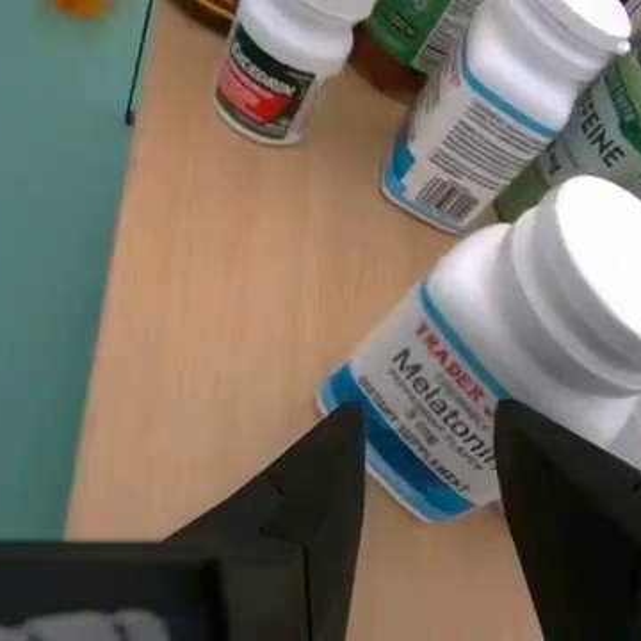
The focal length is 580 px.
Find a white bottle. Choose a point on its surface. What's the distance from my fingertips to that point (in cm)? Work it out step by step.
Where the fingertips would meet: at (428, 422), depth ≈ 10.9 cm
White bottle: at (538, 45), depth ≈ 15.9 cm
Forward = object depth - fingertip depth = 15.9 - 10.9 = 5.0 cm
Right of the fingertips ≈ 3.6 cm
Down from the fingertips ≈ -9.6 cm
Total distance = √(forward² + right² + down²) = √(5.0² + 3.6² + (-9.6)²) = 11.4 cm
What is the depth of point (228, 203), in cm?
17.4
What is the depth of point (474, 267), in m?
0.112
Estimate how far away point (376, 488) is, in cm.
15.7
